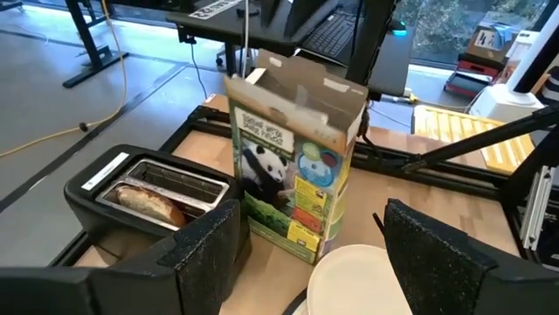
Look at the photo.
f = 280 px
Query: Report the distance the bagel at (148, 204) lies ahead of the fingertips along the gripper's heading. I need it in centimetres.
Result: 20.0
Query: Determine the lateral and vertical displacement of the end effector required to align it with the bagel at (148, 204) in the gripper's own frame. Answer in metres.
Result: left 0.170, then down 0.108
